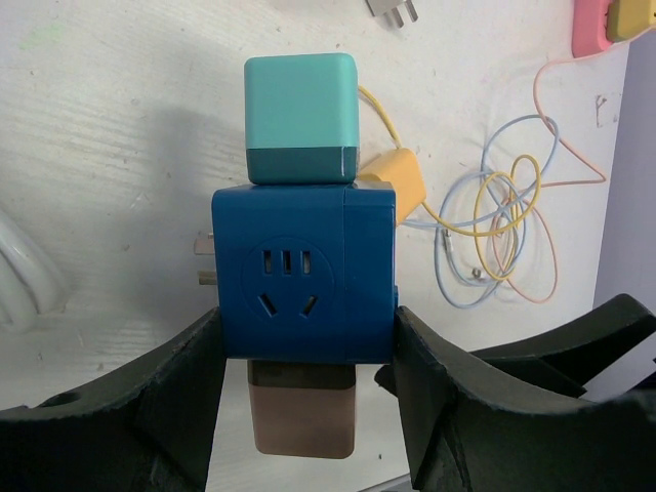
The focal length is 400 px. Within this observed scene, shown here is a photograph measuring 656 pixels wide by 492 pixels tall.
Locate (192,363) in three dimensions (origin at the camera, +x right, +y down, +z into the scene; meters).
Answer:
(-0.038, 0.030, 0.106)

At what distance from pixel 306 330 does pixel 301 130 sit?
0.07m

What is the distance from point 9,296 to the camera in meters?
0.13

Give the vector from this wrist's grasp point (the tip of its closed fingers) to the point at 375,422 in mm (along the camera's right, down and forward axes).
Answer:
(40, 109, 159)

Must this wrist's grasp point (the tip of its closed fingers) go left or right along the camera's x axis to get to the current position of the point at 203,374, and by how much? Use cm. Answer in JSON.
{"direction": "left", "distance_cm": 3.0}

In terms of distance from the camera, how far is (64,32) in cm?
16.3

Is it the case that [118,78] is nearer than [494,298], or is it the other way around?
[118,78]

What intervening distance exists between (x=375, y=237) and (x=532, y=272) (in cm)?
40.0

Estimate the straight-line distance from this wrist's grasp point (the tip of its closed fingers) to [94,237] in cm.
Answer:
10.7

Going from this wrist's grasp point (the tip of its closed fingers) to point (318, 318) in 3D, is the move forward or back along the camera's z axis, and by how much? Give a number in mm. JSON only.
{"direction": "back", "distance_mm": 18}

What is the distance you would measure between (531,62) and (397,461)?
41.5 cm

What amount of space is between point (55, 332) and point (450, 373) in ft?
0.55

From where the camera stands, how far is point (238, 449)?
232 millimetres

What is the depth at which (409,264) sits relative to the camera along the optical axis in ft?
1.04

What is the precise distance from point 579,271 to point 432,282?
341mm

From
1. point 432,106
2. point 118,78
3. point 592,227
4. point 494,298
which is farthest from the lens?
point 592,227

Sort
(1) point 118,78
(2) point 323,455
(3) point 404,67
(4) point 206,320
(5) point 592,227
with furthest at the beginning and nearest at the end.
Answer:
(5) point 592,227 > (3) point 404,67 > (1) point 118,78 > (2) point 323,455 > (4) point 206,320

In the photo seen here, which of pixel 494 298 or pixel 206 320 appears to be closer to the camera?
pixel 206 320

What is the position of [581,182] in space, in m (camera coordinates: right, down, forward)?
(0.334, -0.090, 0.535)

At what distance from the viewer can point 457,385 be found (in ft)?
0.26

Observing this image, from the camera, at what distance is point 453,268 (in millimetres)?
355

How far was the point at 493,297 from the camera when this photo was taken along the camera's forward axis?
40.6 centimetres

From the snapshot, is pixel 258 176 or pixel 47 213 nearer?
pixel 258 176

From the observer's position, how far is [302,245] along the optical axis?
0.13 metres

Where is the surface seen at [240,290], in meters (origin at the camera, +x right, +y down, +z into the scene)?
(-0.031, 0.013, 0.130)

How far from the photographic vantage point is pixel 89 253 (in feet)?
0.58
